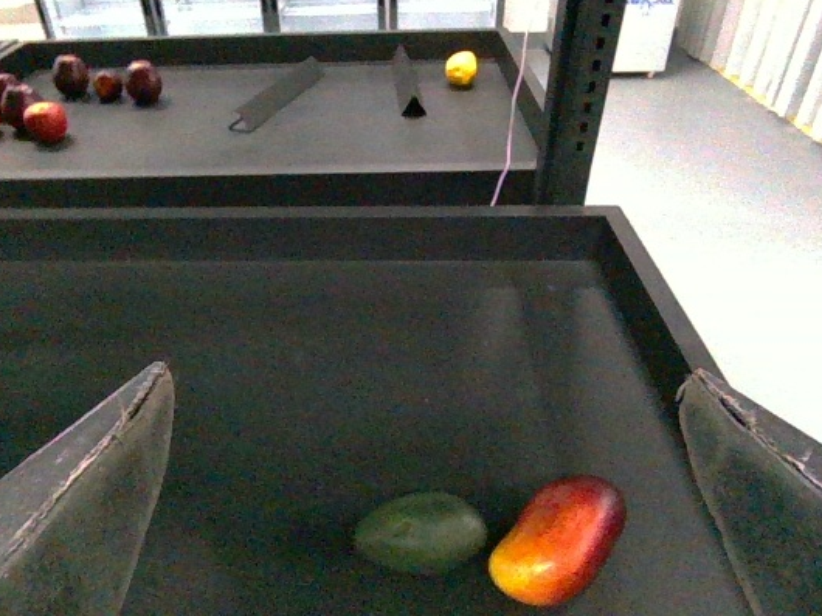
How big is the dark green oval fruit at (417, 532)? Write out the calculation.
Physical size ≈ 9.8 cm
Edges: (355, 532), (486, 532)
Apparent size = 486 - 355 = 131 px
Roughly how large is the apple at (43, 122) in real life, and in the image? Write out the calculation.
Physical size ≈ 7.4 cm
Edges: (24, 122), (67, 122)
Apparent size = 67 - 24 = 43 px
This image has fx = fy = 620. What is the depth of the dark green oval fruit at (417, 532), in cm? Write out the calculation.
Depth = focal length * physical size / apparent size = 620 * 9.8 / 131 = 46.4 cm
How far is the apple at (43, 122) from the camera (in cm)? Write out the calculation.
Depth = focal length * physical size / apparent size = 620 * 7.4 / 43 = 106.7 cm
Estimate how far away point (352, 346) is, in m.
0.682
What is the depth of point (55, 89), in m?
1.389
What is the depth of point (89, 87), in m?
1.376
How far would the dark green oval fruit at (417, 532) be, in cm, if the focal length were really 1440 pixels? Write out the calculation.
Depth = focal length * physical size / apparent size = 1440 * 9.8 / 131 = 107.7 cm
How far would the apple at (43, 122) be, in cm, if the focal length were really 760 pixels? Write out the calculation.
Depth = focal length * physical size / apparent size = 760 * 7.4 / 43 = 130.8 cm
